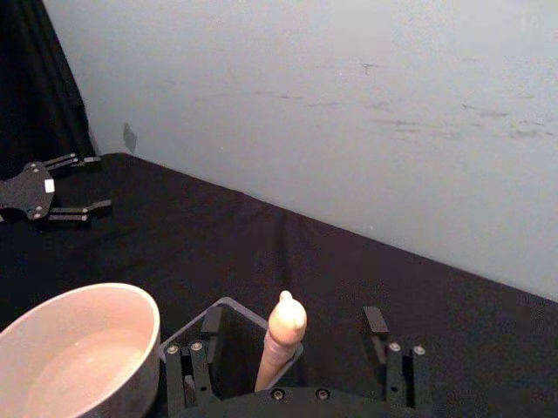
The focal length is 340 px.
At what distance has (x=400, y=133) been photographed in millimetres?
384

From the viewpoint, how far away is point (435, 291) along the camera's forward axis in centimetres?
37.1

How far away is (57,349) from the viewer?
0.991ft

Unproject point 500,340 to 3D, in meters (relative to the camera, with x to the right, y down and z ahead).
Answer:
(0.205, 0.121, 0.313)

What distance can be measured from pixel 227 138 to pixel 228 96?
0.240ft

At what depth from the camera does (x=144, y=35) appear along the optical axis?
0.609 meters

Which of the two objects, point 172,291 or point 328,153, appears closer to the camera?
point 172,291

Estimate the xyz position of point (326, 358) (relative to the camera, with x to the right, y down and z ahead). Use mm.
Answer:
(45, 137, 315)

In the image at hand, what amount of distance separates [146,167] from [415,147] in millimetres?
581

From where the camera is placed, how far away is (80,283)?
1.407 ft

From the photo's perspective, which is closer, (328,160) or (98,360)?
(98,360)

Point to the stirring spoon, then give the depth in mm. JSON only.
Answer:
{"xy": [281, 334], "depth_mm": 156}

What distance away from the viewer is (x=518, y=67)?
29.2 centimetres

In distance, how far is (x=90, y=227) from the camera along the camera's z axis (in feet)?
1.178

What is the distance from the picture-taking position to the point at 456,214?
0.382 m

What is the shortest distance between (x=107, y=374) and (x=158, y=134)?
53.3cm

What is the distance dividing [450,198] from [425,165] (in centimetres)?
4.7

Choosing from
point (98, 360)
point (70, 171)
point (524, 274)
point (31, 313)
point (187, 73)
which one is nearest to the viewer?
point (31, 313)
